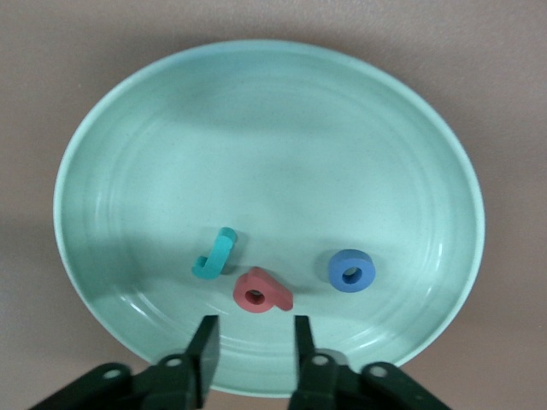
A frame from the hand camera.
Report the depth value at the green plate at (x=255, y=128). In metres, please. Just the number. 0.149
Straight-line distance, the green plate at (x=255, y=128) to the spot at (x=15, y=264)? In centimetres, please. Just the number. 17.2
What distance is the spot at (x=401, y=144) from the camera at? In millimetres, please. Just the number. 142
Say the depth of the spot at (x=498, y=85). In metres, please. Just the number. 0.141
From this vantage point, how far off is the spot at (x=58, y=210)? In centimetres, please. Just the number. 14.8
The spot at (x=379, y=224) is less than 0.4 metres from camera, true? yes
